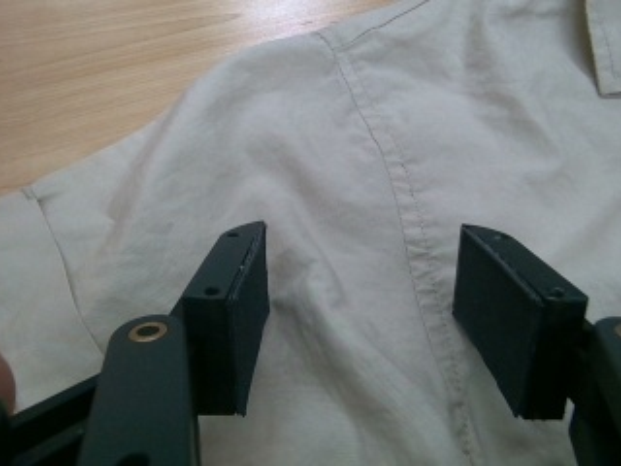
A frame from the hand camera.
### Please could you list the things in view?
A light beige garment, a wooden surface, two dark gripper jaws and what may be a fingertip at the left edge.

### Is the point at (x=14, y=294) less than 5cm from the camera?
No.

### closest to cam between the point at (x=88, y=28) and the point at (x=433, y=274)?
The point at (x=433, y=274).

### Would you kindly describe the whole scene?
A light beige garment with visible seams and soft wrinkles lies on a wooden surface with a light grain. Two dark gripper jaws reach in from the bottom of the view, one on each side. A bit of what may be a fingertip shows at the left edge.

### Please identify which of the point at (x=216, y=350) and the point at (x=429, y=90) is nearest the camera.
The point at (x=216, y=350).

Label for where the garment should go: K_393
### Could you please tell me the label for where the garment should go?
K_393

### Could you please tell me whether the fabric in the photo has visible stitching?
Yes, it does.

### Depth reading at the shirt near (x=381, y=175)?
Approximately 13.1cm.

